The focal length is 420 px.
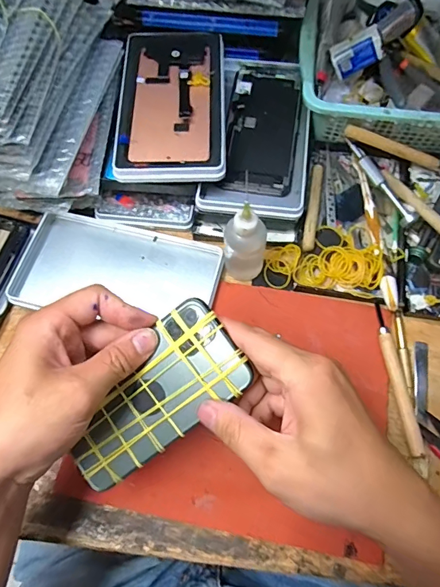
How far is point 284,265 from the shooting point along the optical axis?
40.0 centimetres

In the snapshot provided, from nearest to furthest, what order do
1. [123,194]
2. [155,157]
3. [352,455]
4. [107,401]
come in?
[352,455] → [107,401] → [155,157] → [123,194]

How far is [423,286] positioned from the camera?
391 millimetres

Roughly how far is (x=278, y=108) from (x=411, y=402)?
31.0 cm

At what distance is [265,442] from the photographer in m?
0.24

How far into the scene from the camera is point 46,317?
0.26 m

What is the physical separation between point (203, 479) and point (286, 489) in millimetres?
126

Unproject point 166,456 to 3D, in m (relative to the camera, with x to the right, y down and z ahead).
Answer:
(-0.043, 0.132, 0.338)

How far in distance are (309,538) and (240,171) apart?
1.055ft

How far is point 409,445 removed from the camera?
0.33 m

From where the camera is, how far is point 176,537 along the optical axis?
1.049ft

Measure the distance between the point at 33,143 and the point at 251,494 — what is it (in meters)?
0.34

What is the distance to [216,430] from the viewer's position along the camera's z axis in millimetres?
258

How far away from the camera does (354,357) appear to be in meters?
0.36

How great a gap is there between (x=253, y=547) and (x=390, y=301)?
0.746 feet

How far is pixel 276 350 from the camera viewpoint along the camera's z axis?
0.25 metres

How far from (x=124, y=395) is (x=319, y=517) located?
0.14m

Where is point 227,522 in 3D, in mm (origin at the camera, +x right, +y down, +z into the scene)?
(6, 177, 324)

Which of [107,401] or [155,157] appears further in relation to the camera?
[155,157]

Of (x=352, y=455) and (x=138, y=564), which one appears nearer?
(x=352, y=455)

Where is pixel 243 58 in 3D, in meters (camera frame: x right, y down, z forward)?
(0.025, -0.252, 0.450)

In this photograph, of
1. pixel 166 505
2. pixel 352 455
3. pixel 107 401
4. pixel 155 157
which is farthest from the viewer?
pixel 155 157

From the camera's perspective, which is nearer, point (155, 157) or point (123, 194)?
point (155, 157)
